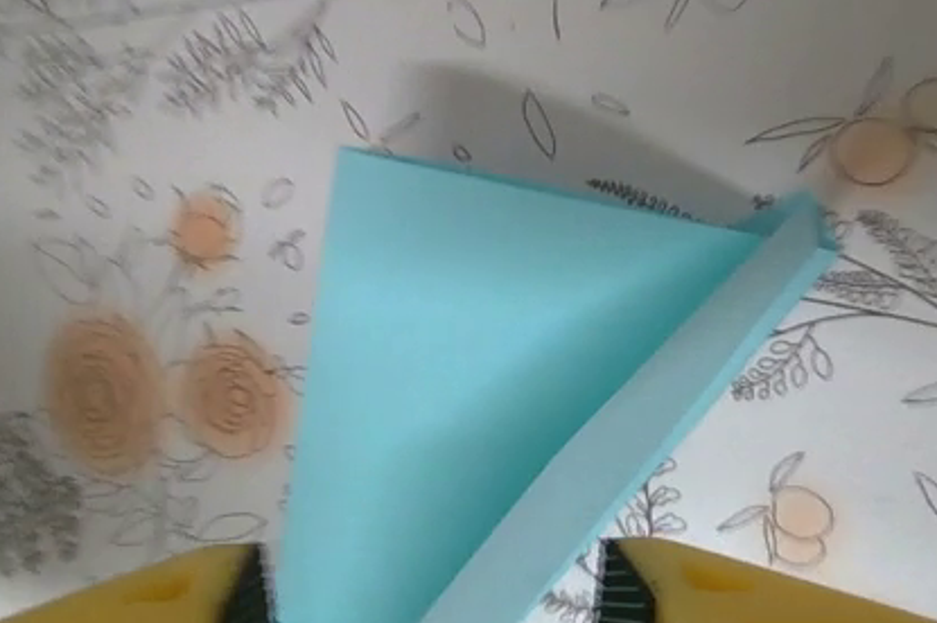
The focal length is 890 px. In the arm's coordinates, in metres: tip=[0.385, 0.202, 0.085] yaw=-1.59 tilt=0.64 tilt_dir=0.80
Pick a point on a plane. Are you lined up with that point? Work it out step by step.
Plane: at (466, 382)
Going straight down, the gripper lands at: (565, 483)
Gap right in the picture ≈ -0.022 m
Gap up in the picture ≈ 0.011 m
Picture right, in the arm's axes = (cos(yaw), sin(yaw)) = (cos(-1.59), sin(-1.59)) = (-0.019, -1.000)
Picture up, in the arm's axes = (-sin(yaw), cos(yaw)) = (1.000, -0.019)
Move = gap right * picture right + gap up * picture up = -0.022 * (-0.019, -1.000) + 0.011 * (1.000, -0.019) = (0.011, 0.022) m
Goal = tip + move = (0.385, 0.202) + (0.011, 0.022) = (0.396, 0.224) m
Length of the move = sqrt(0.011^2 + 0.022^2) = 0.025 m
Lined up (within 0.02 m)? 0.025 >= 0.02, so no
